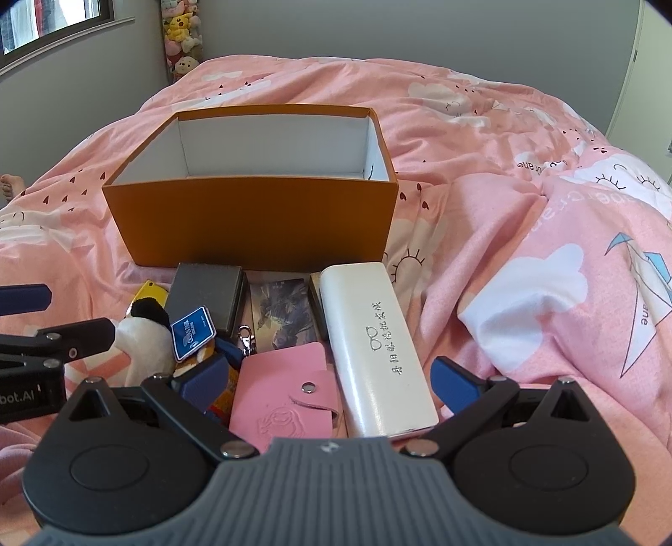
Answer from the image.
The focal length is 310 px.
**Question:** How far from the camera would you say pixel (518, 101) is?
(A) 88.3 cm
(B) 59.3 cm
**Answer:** A

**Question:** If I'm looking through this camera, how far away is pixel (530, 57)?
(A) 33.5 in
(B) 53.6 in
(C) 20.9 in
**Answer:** B

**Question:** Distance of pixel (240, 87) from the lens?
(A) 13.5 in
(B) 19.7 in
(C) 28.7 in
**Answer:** C

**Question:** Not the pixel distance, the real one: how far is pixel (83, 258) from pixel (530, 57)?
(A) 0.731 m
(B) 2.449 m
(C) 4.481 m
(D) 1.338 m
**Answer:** B

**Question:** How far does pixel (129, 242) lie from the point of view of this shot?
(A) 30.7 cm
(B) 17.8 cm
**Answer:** A

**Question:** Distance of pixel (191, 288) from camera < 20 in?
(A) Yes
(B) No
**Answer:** A

